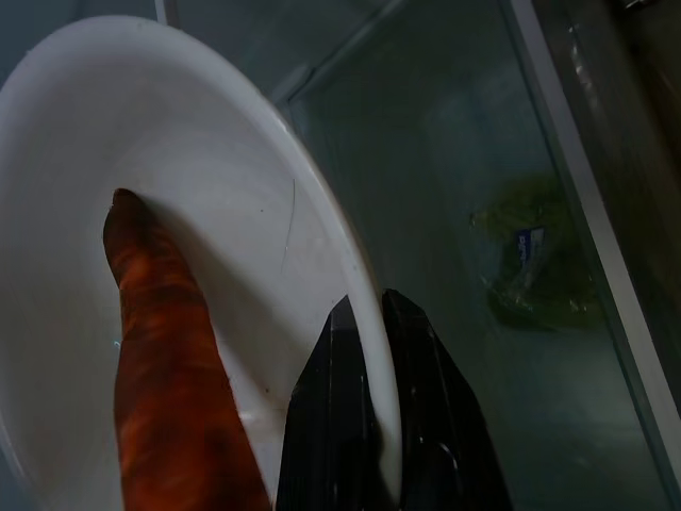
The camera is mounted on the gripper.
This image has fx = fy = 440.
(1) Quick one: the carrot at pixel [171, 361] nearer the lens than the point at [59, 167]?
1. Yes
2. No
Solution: 1
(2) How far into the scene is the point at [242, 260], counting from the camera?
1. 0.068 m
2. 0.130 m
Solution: 2
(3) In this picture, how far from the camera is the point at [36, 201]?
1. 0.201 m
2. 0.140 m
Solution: 2
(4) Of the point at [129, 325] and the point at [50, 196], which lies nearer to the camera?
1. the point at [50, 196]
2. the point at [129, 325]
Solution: 2
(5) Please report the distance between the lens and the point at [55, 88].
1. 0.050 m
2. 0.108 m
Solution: 2
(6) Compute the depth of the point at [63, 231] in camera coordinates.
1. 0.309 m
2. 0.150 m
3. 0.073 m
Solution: 2
